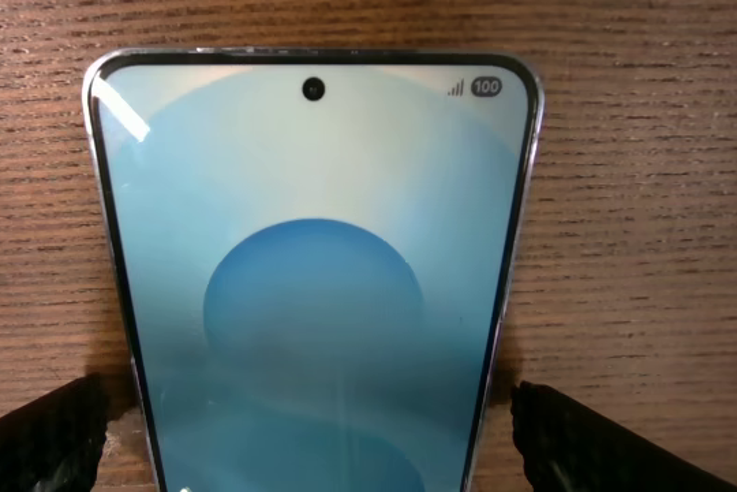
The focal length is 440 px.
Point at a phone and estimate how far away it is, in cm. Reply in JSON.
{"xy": [313, 171], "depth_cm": 7.6}
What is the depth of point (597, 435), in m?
0.073
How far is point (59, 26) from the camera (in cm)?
7.4
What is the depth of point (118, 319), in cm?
9.5
